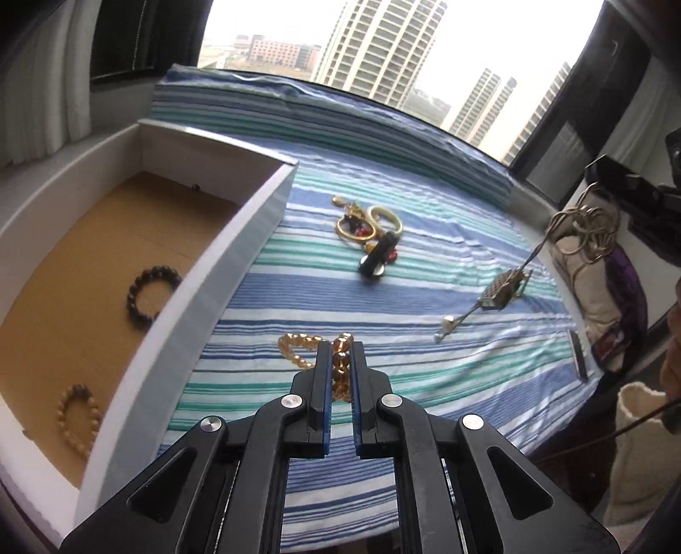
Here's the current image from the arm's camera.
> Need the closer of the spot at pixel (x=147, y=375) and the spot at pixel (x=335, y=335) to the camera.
the spot at pixel (x=147, y=375)
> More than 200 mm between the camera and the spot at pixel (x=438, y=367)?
yes
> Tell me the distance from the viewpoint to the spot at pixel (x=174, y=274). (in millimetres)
268 mm
